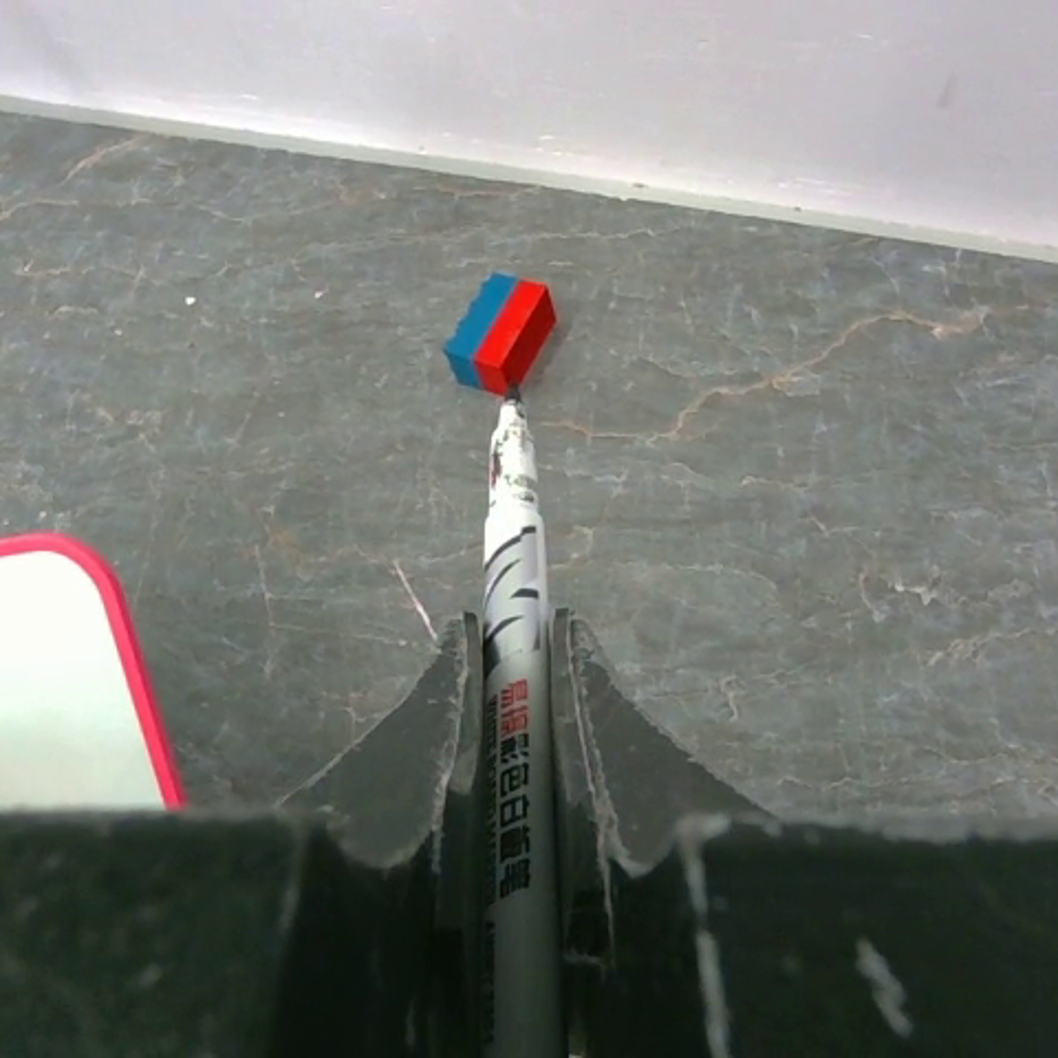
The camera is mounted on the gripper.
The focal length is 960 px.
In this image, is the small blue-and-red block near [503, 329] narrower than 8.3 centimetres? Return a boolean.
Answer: True
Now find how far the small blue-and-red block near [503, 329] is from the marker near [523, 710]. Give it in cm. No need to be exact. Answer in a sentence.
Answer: The direct distance between the marker near [523, 710] and the small blue-and-red block near [503, 329] works out to 48 centimetres.
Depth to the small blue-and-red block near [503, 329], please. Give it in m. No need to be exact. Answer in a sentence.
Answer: The small blue-and-red block near [503, 329] is at a depth of 0.56 metres.
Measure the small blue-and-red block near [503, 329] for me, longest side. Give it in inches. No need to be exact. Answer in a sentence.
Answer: The true length of the small blue-and-red block near [503, 329], not its pixel size, is 3 inches.
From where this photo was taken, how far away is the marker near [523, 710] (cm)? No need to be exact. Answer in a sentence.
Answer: Looking through the camera, the marker near [523, 710] is about 10 centimetres away.
